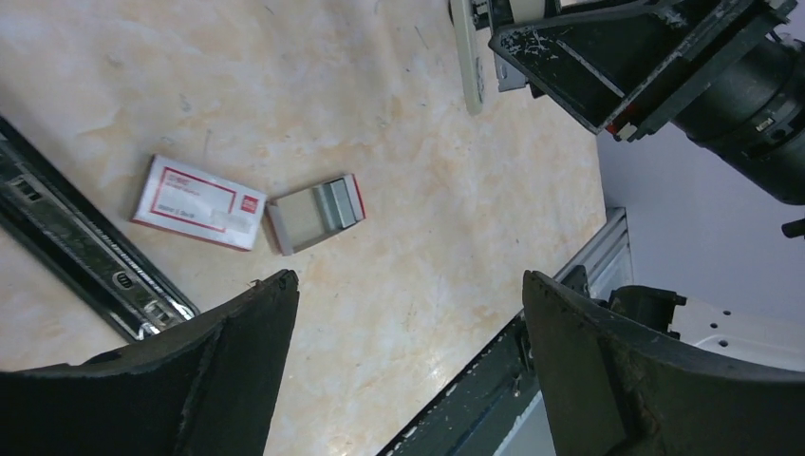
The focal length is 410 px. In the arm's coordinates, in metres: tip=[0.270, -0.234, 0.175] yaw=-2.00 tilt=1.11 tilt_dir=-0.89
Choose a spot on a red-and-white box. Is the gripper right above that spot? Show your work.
Red-and-white box: pixel (196, 204)
Where the gripper would land: (243, 267)
Offset right in the image ≈ -0.034 m
Offset up in the image ≈ 0.037 m
Image right, in the arm's axes = (cos(yaw), sin(yaw)) = (cos(-2.00), sin(-2.00)) = (-0.416, -0.909)
Image up, in the arm's axes = (-sin(yaw), cos(yaw)) = (0.909, -0.416)
Move = offset right × image right + offset up × image up = -0.034 × (-0.416, -0.909) + 0.037 × (0.909, -0.416) = (0.048, 0.016) m
Goal = tip + move = (0.270, -0.234) + (0.048, 0.016) = (0.318, -0.218) m
Distance to move = √(0.048² + 0.016²) = 0.051 m
Lined up (within 0.02 m)? 0.051 ≥ 0.02, so no
